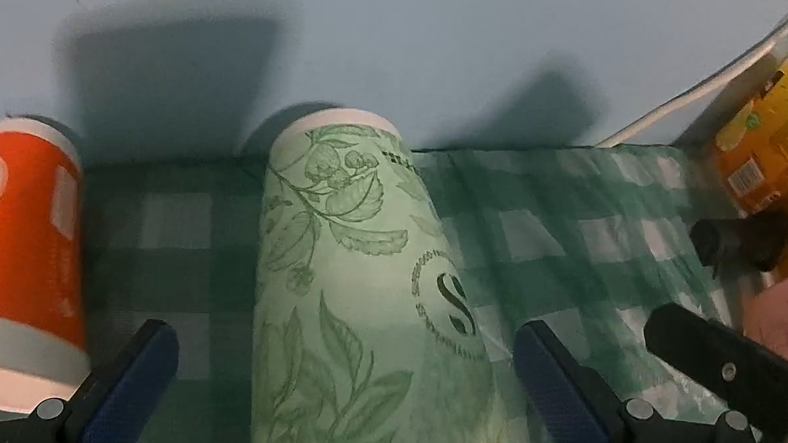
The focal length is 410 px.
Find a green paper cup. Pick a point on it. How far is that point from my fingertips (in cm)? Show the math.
Where the fingertips would meet: pixel (342, 308), depth ≈ 13.1 cm
Green paper cup: pixel (377, 407), depth ≈ 8.3 cm
Ahead = object depth - fingertip depth = 8.3 - 13.1 = -4.8 cm
Right of the fingertips ≈ 0.8 cm
Down from the fingertips ≈ 1.2 cm
Straight-line distance = √(ahead² + right² + down²) = √((-4.8)² + 0.8² + 1.2²) = 5.0 cm
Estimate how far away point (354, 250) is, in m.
0.112
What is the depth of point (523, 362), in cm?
9.9
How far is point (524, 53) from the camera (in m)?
0.169
